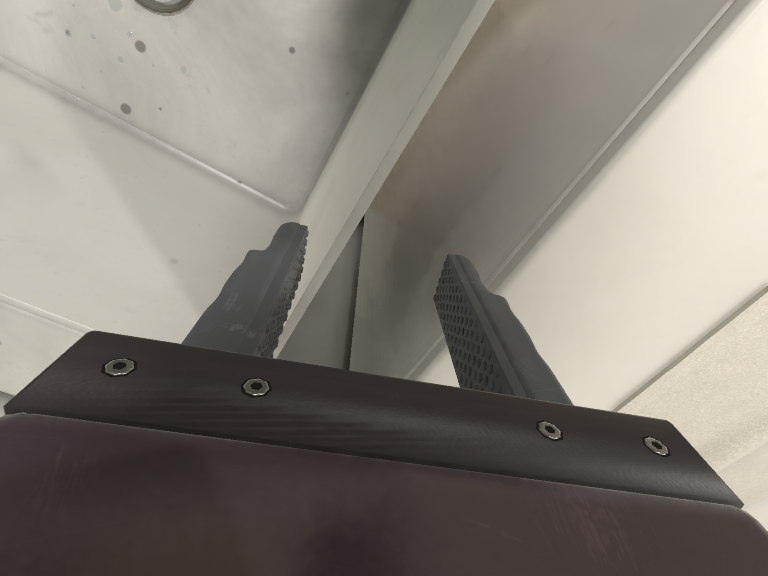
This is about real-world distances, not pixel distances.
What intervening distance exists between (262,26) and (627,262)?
0.459m

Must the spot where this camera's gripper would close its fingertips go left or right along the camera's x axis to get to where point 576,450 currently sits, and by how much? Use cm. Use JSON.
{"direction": "right", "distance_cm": 3.7}

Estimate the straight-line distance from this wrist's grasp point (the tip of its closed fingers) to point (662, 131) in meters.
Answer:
0.207

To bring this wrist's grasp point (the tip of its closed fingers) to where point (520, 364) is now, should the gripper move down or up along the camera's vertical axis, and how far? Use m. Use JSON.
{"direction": "down", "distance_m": 0.031}

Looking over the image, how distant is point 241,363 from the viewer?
0.071 m

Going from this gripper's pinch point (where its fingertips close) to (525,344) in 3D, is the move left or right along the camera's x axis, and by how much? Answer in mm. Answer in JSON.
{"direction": "right", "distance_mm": 46}

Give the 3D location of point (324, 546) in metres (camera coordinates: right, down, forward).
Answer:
(-0.007, 0.028, 0.046)

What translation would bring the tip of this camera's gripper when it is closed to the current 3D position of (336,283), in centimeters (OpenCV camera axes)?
(-8.6, 0.2, 61.0)

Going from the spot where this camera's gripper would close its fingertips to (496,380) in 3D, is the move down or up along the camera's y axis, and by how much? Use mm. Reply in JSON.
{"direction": "down", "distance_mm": 35}

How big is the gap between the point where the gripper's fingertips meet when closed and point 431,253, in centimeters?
30.6

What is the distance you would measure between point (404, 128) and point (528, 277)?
145 mm

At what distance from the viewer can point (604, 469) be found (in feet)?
0.221

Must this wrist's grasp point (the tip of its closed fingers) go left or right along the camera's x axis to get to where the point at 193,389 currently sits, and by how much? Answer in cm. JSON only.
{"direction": "left", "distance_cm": 2.4}

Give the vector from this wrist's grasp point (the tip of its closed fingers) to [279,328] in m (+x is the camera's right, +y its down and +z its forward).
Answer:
(-0.029, 0.023, -0.053)

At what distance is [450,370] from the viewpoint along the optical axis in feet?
1.196

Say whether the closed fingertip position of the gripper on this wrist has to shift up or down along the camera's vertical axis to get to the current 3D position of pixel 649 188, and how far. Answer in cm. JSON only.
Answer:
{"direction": "up", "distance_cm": 5.5}

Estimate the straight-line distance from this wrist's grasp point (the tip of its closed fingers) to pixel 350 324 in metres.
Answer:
0.543

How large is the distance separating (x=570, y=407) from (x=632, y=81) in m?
0.295

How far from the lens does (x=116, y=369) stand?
0.063 meters

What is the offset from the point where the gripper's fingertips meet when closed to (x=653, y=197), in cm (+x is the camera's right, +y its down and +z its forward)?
(18.4, -5.0, 9.4)
